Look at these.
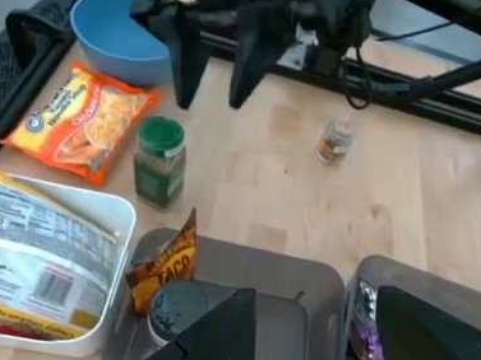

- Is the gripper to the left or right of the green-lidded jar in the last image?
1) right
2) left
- 1
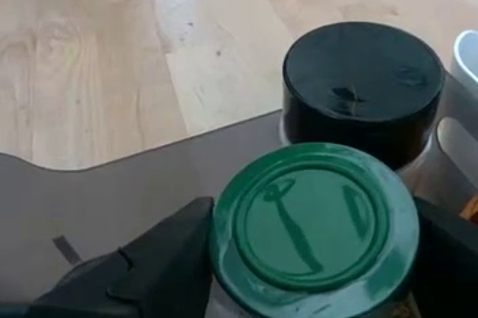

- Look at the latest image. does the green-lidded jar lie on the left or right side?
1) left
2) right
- 2
